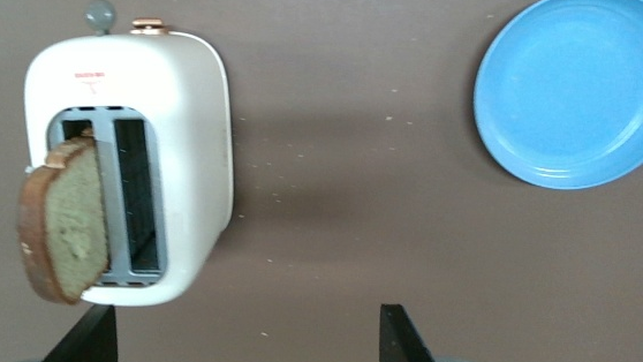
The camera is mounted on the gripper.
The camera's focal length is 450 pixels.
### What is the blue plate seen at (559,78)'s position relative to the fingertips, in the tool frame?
right: 29.3 cm, up: 10.3 cm and forward: 29.1 cm

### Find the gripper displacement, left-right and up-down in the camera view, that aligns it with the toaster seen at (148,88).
left: 8.4 cm and up: 8.9 cm

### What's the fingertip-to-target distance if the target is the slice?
around 19.0 cm

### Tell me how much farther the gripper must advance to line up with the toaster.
around 16.6 cm

